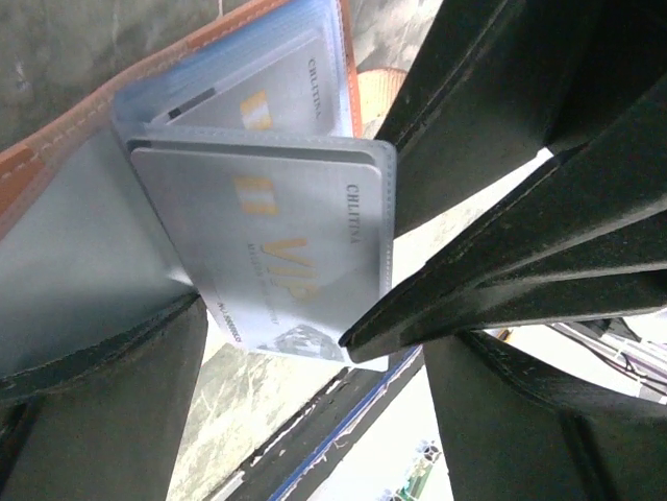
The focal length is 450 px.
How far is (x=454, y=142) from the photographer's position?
10.0 centimetres

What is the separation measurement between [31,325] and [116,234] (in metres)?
0.030

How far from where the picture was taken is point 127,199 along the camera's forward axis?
116 mm

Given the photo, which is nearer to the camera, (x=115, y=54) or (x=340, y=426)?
(x=115, y=54)

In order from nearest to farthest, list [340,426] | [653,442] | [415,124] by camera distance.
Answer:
[653,442], [415,124], [340,426]

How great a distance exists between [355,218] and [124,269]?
69mm

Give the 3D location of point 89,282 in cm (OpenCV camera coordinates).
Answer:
(-6.4, 0.8, 11.7)

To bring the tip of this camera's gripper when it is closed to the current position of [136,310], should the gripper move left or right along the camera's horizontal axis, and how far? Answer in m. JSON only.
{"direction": "left", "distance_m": 0.052}

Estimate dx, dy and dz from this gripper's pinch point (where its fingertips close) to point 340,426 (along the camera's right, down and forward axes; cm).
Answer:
(1.2, 11.2, 18.3)

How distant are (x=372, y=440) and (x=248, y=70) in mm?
386

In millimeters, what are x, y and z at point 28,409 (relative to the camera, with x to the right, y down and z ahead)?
(-43, 22, 62)

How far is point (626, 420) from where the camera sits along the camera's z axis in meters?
0.047

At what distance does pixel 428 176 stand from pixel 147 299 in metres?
0.090

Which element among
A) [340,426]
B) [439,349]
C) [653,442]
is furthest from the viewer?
[340,426]

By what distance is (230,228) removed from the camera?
0.114 metres

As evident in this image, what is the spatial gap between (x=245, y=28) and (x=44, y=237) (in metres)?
0.072

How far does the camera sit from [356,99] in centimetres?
17.1

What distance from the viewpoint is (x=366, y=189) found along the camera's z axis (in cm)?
9.3

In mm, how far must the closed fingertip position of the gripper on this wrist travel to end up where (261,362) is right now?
71

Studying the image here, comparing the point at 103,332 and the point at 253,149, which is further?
the point at 103,332

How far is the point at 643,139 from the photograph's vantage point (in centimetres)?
6.5

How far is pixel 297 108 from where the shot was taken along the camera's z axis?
13.3 centimetres

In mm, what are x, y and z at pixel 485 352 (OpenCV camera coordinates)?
(32, 22, 96)

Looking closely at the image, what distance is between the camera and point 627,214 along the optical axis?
0.067 metres

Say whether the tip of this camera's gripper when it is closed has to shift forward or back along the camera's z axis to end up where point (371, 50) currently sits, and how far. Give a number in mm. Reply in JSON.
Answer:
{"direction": "forward", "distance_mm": 19}

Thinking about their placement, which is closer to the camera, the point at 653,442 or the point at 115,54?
the point at 653,442

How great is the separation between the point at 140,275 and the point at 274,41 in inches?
2.95
